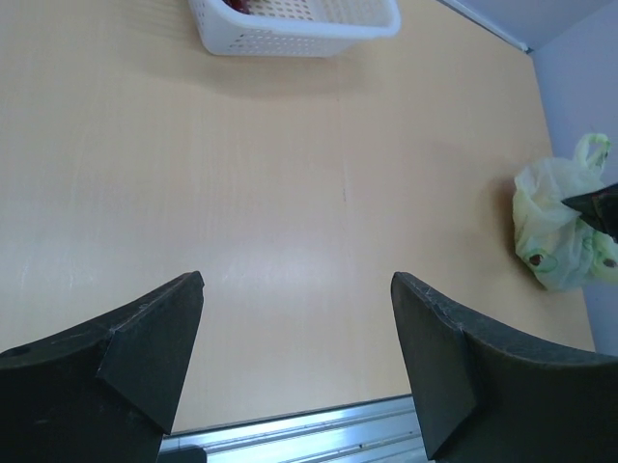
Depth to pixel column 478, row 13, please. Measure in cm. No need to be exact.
Approximately 82 centimetres

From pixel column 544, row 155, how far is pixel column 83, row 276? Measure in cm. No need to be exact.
Approximately 88 centimetres

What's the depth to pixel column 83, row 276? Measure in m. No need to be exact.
Approximately 0.32 metres

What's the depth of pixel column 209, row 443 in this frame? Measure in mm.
Approximately 345 millimetres

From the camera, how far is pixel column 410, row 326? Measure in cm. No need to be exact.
Approximately 12 centimetres

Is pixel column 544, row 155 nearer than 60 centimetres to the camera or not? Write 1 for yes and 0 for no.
0

